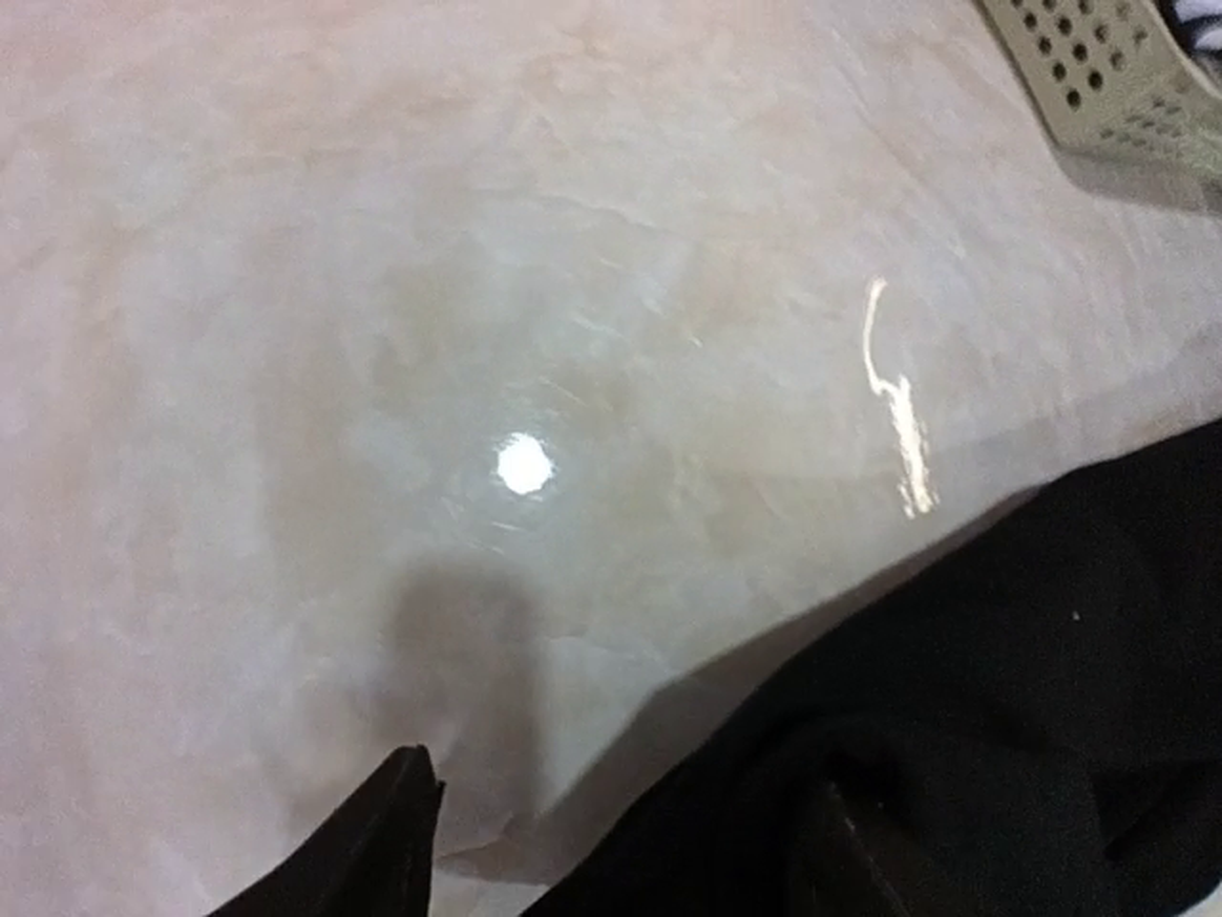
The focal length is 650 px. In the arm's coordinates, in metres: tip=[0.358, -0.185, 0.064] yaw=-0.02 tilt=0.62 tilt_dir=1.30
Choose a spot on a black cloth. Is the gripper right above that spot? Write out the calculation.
Black cloth: at (995, 744)
Where the gripper would land: (563, 699)
Error right in the image: about 0.070 m
Error up in the image: about -0.002 m
Image right, in the arm's axes = (cos(yaw), sin(yaw)) = (cos(-0.02), sin(-0.02)) = (1.000, -0.020)
Image up, in the arm's axes = (-sin(yaw), cos(yaw)) = (0.020, 1.000)
Move = error right * image right + error up * image up = 0.070 * (1.000, -0.020) + (-0.002) * (0.020, 1.000) = (0.070, -0.003) m
Goal = tip + move = (0.358, -0.185) + (0.070, -0.003) = (0.428, -0.188) m
Distance to move = sqrt(0.070^2 + (-0.003)^2) = 0.070 m
Lined up (within 0.02 m)? 0.070 >= 0.02, so no
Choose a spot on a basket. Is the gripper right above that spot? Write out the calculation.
Basket: at (1117, 94)
Where the gripper would land: (563, 699)
Error right in the image: about 0.211 m
Error up in the image: about 0.205 m
Image right, in the arm's axes = (cos(yaw), sin(yaw)) = (cos(-0.02), sin(-0.02)) = (1.000, -0.020)
Image up, in the arm's axes = (-sin(yaw), cos(yaw)) = (0.020, 1.000)
Move = error right * image right + error up * image up = 0.211 * (1.000, -0.020) + 0.205 * (0.020, 1.000) = (0.215, 0.201) m
Goal = tip + move = (0.358, -0.185) + (0.215, 0.201) = (0.573, 0.016) m
Distance to move = sqrt(0.215^2 + 0.201^2) = 0.294 m
Lined up (within 0.02 m)? 0.294 >= 0.02, so no
